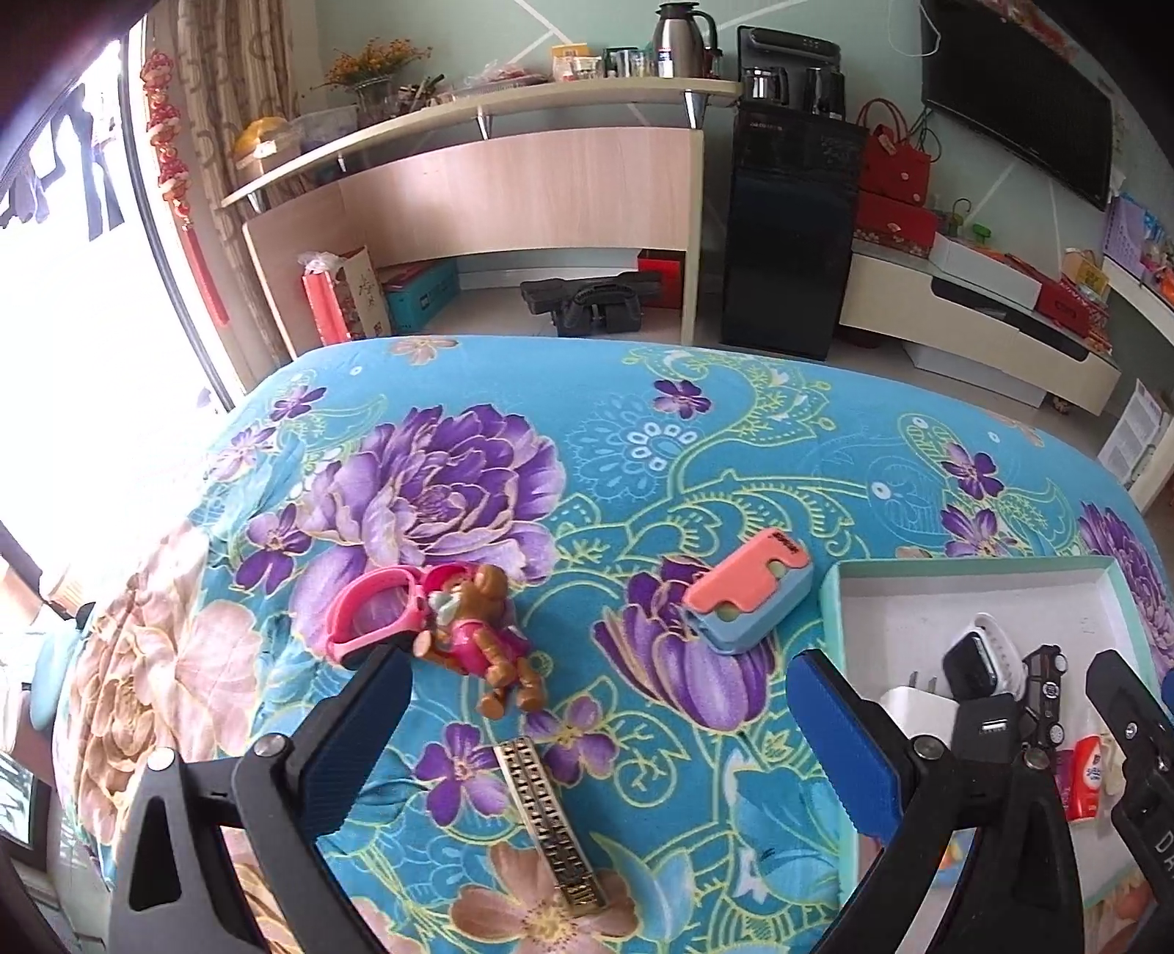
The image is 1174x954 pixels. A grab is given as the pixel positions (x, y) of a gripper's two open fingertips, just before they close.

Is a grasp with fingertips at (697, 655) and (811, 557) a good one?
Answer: Yes

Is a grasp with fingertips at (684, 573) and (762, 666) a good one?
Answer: Yes

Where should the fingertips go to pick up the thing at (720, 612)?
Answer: [[696, 569], [773, 652]]

